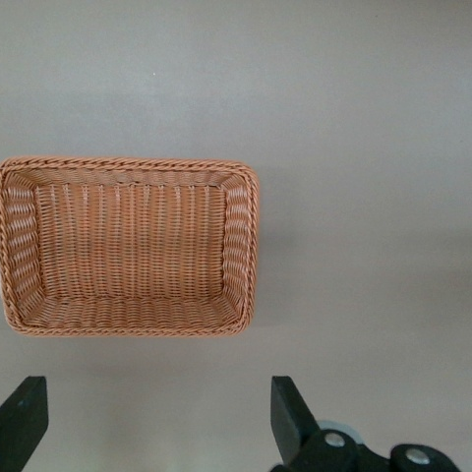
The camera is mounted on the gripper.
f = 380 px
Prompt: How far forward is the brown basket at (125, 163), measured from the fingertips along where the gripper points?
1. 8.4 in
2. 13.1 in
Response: 2

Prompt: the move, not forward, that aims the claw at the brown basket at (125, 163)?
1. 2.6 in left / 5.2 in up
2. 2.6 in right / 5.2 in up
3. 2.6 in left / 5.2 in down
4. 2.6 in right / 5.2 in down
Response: 1

